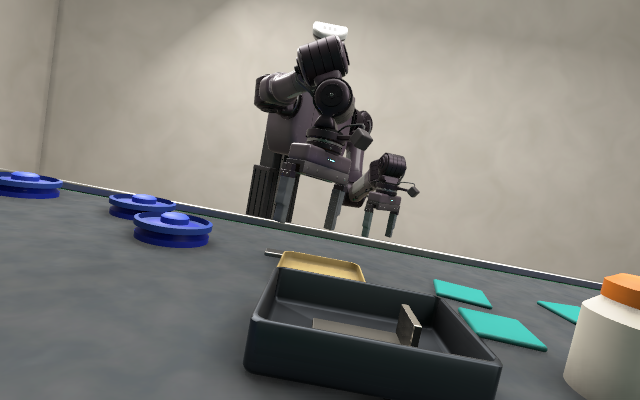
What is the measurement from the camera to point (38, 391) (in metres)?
0.217

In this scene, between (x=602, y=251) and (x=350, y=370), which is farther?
(x=602, y=251)

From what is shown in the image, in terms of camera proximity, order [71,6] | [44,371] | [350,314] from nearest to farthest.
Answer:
[44,371] < [350,314] < [71,6]

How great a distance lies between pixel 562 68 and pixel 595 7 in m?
0.530

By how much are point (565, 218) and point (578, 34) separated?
1.497 m

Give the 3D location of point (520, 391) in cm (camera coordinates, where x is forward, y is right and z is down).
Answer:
(32.4, 18.3, 17.5)

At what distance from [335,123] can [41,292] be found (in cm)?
44.8

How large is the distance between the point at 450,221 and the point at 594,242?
1236mm

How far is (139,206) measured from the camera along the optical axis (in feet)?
2.230

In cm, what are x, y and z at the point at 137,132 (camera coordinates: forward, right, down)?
(295.8, -152.3, -56.3)

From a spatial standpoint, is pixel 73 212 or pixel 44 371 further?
pixel 73 212

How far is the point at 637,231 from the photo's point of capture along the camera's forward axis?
9.823 feet

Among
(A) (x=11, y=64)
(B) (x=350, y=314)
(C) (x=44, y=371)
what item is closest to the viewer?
(C) (x=44, y=371)

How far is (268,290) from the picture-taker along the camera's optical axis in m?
0.333

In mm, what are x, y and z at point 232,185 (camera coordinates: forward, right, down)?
(2990, -738, -122)

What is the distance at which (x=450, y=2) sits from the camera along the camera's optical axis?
9.336ft

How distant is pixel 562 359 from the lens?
414mm

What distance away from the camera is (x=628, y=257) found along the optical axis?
301.4 cm

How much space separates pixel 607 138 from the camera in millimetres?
2929

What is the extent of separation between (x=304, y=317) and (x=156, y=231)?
0.300 metres

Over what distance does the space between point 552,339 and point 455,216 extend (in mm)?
2659

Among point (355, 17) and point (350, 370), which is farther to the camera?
point (355, 17)

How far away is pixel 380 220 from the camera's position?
3.005m
